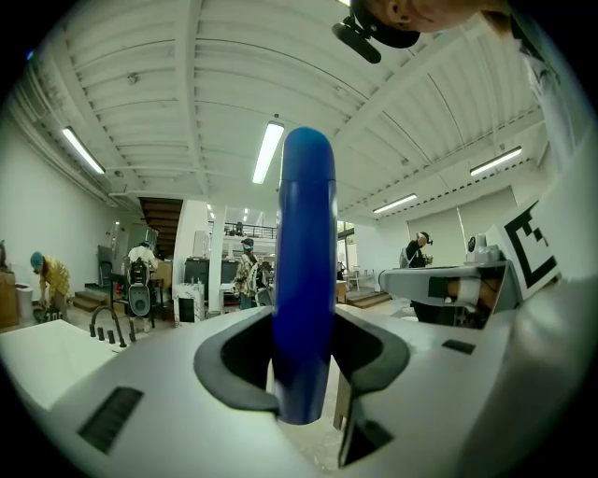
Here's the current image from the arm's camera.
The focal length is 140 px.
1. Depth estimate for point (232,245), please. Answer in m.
Approximately 5.35 m.
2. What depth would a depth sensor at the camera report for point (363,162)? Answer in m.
2.13 m.
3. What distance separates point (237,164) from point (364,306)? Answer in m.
Roughly 4.28 m in a straight line.
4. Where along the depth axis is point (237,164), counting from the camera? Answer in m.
Somewhere near 2.16 m.
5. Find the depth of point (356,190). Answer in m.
3.04 m, roughly.
